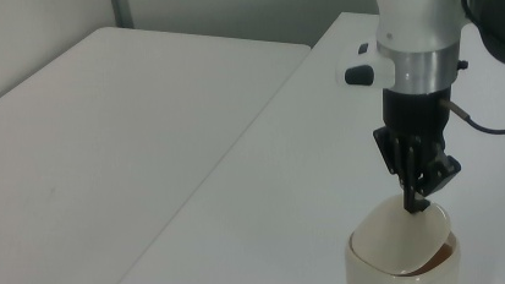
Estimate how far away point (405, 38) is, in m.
0.745
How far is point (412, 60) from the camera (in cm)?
75.4
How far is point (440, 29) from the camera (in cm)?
74.0
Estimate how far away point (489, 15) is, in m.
0.664
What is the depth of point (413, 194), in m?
0.895
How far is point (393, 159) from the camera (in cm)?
90.2
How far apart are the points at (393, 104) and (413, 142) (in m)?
0.062
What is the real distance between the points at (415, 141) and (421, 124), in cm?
4.2
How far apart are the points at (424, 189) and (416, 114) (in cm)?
10.4
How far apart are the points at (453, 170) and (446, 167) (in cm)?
0.8
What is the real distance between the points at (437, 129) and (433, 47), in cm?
10.3
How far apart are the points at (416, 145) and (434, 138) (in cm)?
2.8
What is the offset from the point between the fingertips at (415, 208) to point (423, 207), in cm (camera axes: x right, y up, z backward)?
0.8, 0.1, 1.7
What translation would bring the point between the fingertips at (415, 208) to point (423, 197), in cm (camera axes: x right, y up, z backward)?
0.6, 1.3, 2.6
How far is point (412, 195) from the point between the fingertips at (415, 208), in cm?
3.4
